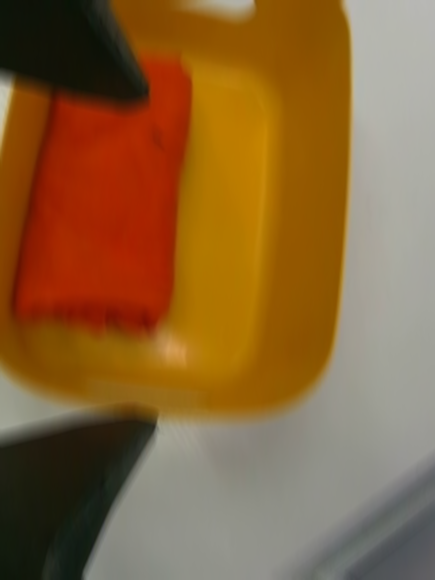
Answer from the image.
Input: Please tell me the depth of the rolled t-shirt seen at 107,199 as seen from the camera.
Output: 37 centimeters
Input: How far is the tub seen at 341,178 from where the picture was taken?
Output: 35 centimeters
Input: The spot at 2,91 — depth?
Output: 41 centimeters
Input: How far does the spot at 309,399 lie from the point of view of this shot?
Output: 43 centimeters
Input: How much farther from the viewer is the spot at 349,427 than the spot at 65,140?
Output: 7 centimeters
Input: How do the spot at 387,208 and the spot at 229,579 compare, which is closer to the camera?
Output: the spot at 229,579
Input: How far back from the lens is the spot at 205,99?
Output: 45 centimeters
